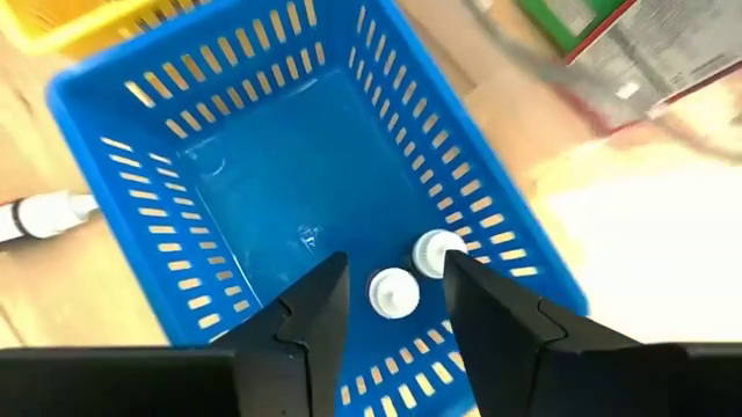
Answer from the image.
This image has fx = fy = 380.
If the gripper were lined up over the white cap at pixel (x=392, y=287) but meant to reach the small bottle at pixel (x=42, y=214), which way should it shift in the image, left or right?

left

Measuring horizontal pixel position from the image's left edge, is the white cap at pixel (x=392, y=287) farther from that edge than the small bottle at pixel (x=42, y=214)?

yes

